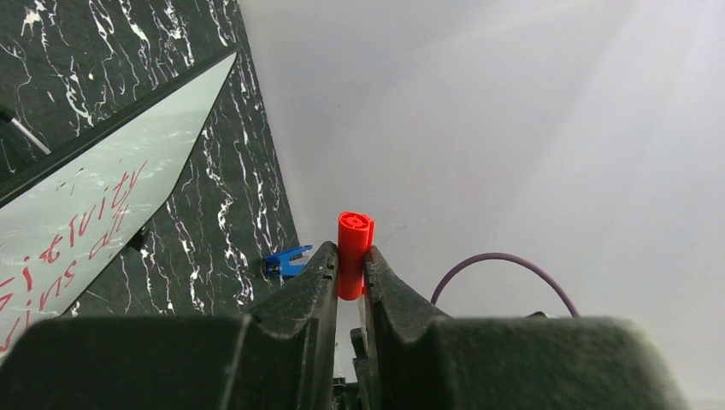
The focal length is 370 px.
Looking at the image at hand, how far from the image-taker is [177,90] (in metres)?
0.231

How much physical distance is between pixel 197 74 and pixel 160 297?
27.8 centimetres

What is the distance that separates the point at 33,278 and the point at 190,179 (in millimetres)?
327

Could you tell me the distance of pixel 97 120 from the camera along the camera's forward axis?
1.282ft

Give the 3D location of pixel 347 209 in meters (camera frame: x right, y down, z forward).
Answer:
(-0.018, 0.002, 0.792)

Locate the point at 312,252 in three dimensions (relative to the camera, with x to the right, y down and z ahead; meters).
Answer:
(-0.094, 0.095, 0.800)

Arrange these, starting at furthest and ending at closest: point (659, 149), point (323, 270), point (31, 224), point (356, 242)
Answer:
1. point (659, 149)
2. point (31, 224)
3. point (356, 242)
4. point (323, 270)

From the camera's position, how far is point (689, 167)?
61.8cm

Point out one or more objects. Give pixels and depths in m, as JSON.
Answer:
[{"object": "red cap", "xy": [354, 246], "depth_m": 0.133}]

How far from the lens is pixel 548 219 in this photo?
27.15 inches

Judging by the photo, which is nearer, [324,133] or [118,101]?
[118,101]

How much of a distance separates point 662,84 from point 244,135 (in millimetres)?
730

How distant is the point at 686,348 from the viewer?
64.8 cm

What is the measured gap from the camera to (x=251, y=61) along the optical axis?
2.541 ft

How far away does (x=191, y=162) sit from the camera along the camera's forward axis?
1.710ft

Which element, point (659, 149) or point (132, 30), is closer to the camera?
point (132, 30)

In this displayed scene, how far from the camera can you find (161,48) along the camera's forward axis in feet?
1.681

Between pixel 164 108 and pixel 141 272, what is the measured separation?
24.4cm
